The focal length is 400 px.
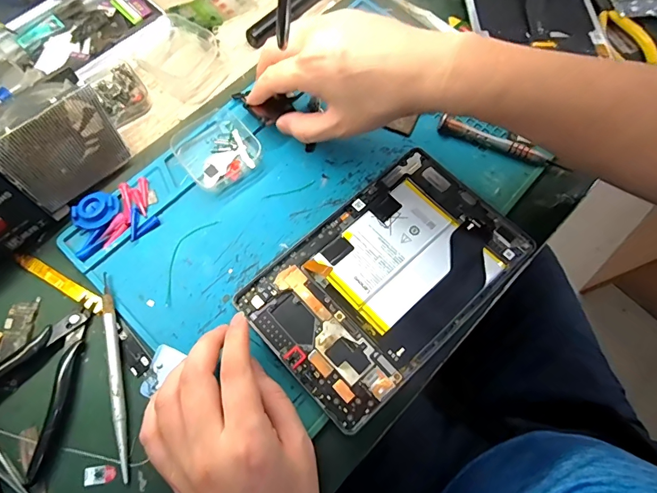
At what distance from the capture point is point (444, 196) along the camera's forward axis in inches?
13.48

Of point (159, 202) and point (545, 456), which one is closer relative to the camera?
point (159, 202)

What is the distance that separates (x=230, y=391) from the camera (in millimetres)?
224

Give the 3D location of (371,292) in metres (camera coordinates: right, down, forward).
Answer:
(0.031, 0.035, 0.307)

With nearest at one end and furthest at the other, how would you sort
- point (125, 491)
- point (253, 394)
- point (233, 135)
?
point (253, 394) < point (125, 491) < point (233, 135)

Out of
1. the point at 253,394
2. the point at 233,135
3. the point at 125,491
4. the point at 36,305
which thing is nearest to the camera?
the point at 253,394

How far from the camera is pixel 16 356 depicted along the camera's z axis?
27.0 centimetres

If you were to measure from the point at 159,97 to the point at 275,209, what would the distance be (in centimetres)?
16.5

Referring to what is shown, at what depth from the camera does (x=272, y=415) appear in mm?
242

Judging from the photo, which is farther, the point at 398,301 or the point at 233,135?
the point at 233,135

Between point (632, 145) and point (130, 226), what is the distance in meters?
0.35

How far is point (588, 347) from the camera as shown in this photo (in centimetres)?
55.2

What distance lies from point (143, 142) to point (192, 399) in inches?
9.44

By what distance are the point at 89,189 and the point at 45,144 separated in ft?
0.20

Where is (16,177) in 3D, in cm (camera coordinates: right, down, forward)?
(-21.7, -4.7, 26.6)

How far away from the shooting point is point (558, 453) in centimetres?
37.5

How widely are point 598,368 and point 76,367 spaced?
587 mm

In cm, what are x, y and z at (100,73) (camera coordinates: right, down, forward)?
(-21.1, -16.0, 36.4)

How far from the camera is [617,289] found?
1.09 m

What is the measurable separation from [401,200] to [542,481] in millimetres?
266

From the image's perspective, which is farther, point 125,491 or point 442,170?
point 442,170

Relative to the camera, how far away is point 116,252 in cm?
30.6

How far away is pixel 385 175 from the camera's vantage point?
34.7 centimetres
